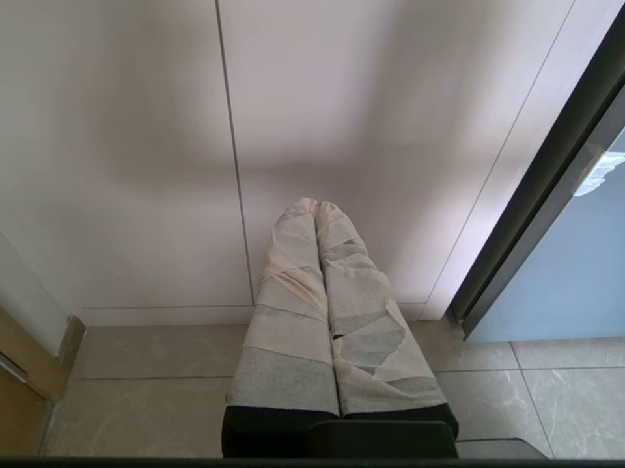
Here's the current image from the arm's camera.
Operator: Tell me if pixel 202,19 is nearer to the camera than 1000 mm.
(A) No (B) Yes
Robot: B
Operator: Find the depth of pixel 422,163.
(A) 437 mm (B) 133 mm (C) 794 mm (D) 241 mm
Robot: C
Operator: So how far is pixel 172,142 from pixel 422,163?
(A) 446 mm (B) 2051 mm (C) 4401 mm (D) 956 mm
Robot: A
